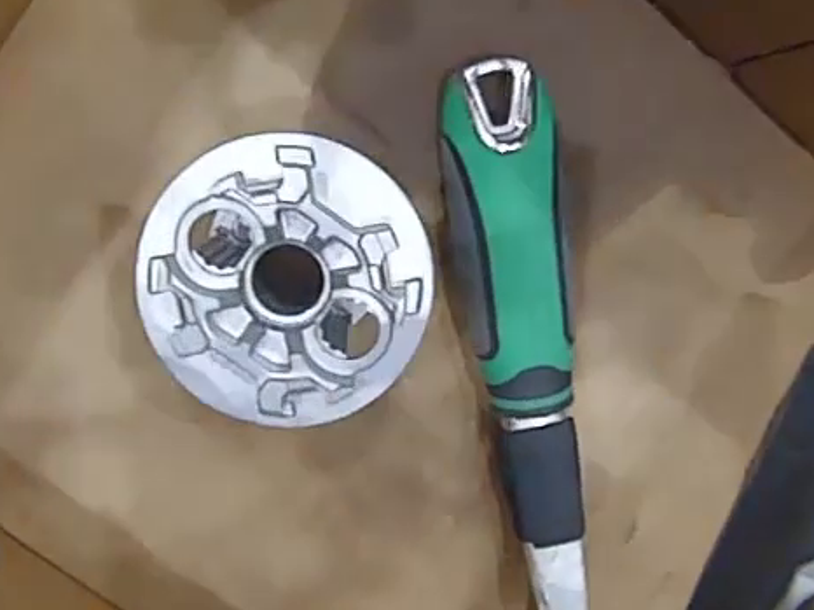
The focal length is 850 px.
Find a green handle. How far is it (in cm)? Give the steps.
Location: (496, 137)
Endpoints: (493, 60), (519, 416)
Size in pixels = √((519 − 493)² + (416 − 60)²) = 357 px
Real size ≈ 8.6 cm
Depth = focal length × real size ÷ size in pixels = 850 × 8.6 ÷ 357 = 20.5 cm
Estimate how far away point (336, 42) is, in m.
0.210
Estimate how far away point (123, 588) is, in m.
0.240
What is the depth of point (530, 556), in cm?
22.6
